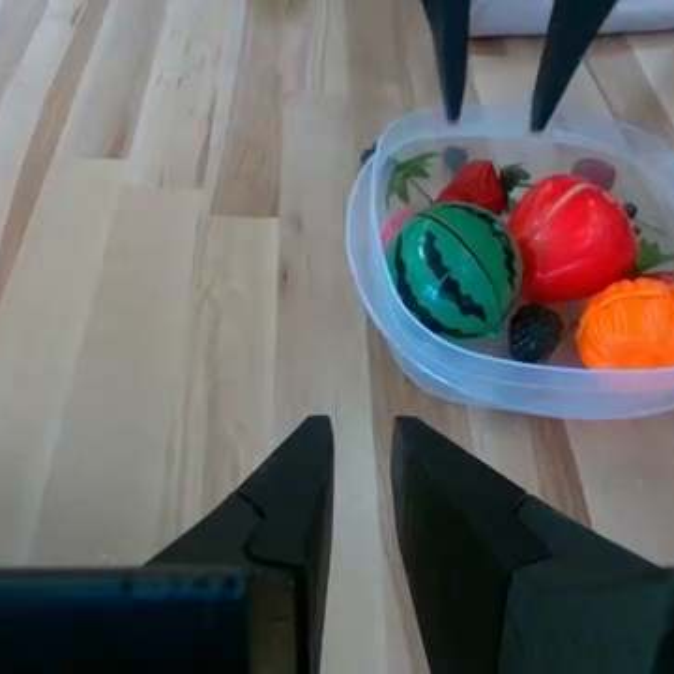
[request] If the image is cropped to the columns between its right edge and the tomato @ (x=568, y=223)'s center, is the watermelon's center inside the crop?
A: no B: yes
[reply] A
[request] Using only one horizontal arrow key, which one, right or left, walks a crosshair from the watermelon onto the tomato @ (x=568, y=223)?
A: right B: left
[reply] A
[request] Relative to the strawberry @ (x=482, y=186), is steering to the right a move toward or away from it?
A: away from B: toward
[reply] B
